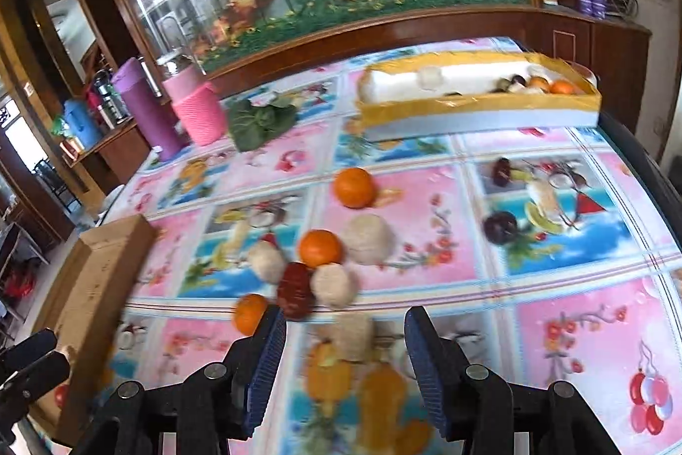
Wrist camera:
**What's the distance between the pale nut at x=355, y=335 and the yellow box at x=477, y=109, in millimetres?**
Roughly 250 mm.

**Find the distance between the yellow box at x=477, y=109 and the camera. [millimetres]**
275 mm, roughly.

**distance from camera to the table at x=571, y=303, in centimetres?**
Estimated at 15.6 cm.

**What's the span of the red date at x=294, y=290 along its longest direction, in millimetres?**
It's about 43 mm long.

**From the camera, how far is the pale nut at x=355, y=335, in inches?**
About 6.8 in.

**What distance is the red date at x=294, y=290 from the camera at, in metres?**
Close to 0.205 m.

